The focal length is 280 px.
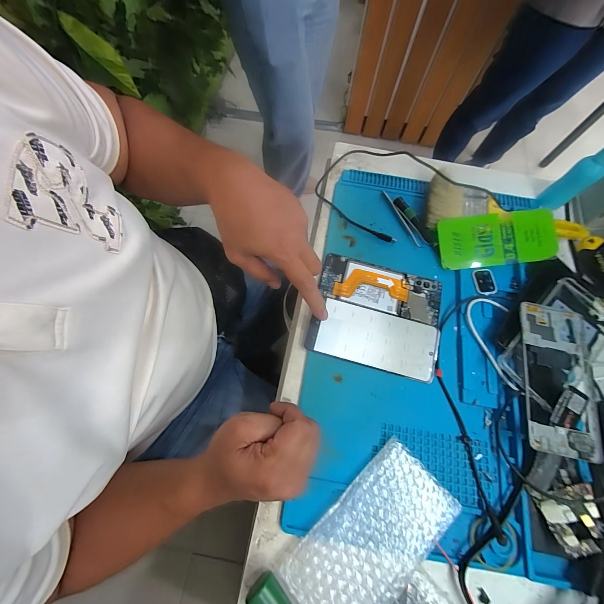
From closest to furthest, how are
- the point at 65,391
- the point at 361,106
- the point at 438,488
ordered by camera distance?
1. the point at 65,391
2. the point at 438,488
3. the point at 361,106

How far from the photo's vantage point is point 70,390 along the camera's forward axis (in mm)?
206

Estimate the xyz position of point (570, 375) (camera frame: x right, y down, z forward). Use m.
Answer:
(0.308, 0.084, 0.316)

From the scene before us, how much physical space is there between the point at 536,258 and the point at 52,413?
0.545 meters

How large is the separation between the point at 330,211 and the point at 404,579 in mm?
427

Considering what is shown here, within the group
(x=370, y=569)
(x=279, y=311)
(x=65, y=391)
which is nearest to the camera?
(x=65, y=391)

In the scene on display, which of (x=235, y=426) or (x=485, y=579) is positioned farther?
(x=485, y=579)

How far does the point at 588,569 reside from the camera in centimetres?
27.1

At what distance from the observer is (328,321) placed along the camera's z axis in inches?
13.57

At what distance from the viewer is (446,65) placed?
1168mm

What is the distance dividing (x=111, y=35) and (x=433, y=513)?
51.34 inches

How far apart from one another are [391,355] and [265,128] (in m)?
0.791

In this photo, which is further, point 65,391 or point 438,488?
point 438,488

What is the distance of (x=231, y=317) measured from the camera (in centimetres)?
50.6

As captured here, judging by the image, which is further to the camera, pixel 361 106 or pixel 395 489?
pixel 361 106

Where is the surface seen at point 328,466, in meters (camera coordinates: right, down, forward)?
(0.028, 0.176, 0.294)

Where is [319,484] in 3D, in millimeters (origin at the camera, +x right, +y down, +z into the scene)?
(19, 192, 289)

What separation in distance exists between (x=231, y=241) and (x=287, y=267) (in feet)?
0.210

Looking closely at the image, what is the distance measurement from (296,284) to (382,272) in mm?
142

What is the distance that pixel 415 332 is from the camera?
346 millimetres

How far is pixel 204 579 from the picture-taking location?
81.6 cm

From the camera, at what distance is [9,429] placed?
0.173 metres

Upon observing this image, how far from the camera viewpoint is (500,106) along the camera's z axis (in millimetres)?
909
